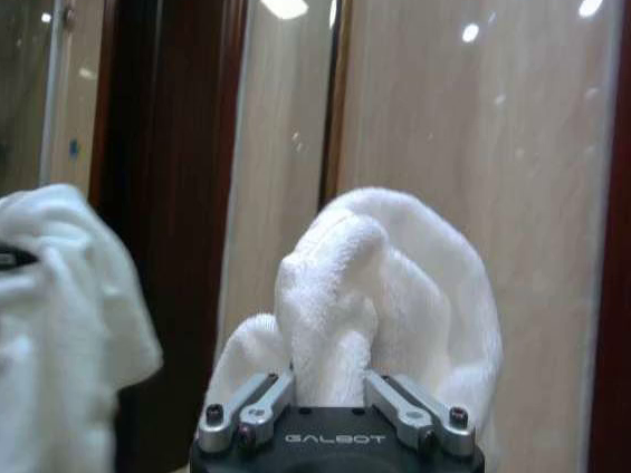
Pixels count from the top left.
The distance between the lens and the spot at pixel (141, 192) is 1.30 m.
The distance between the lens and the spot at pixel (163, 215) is 1.21 m.
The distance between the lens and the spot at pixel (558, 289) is 0.53 m.
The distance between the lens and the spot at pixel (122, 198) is 1.28 m.
